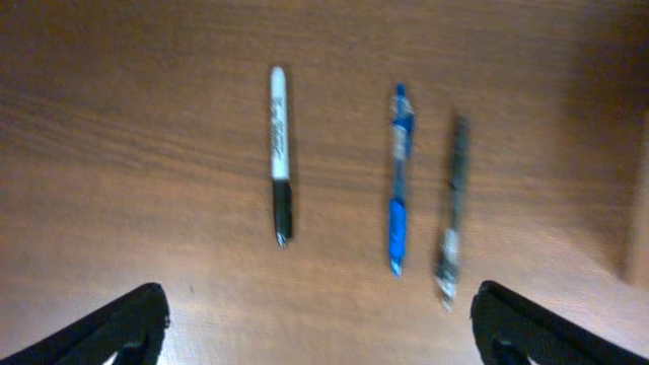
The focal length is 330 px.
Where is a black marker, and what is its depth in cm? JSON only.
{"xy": [280, 171], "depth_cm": 25.0}
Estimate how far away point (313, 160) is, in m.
0.258
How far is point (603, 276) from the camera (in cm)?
24.6
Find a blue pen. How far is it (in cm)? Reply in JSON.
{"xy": [404, 117], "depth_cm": 25.1}
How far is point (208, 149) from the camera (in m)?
0.261
